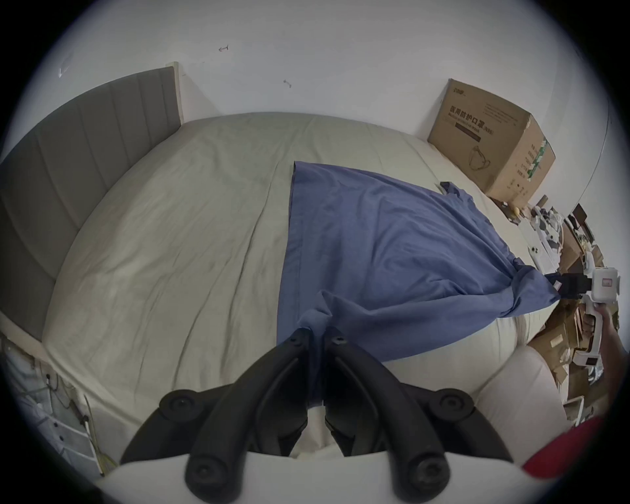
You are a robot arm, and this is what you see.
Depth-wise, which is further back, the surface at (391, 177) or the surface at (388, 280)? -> The surface at (391, 177)
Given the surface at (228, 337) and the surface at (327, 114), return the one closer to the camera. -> The surface at (228, 337)
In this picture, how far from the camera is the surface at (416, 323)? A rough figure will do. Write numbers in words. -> Sixteen centimetres
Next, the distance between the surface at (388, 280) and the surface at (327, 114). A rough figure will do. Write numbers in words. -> One hundred centimetres
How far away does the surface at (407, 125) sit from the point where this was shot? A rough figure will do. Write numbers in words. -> Ninety centimetres
